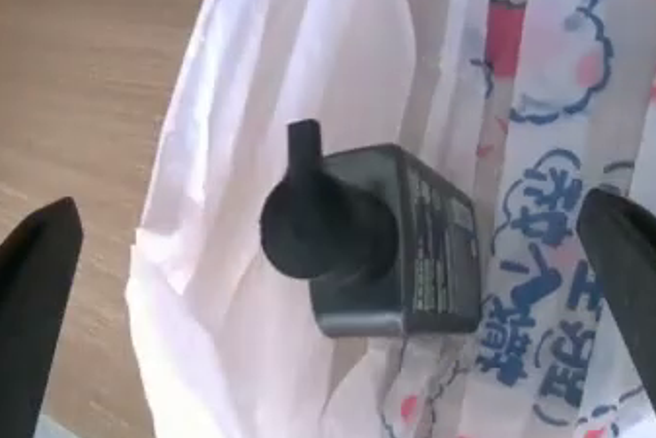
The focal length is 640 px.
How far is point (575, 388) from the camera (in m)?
0.259
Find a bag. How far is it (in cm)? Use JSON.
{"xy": [637, 47], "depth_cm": 26.2}
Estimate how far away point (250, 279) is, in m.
0.309
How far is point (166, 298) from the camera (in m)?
0.254
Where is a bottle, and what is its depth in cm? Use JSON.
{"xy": [364, 219], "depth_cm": 19.0}
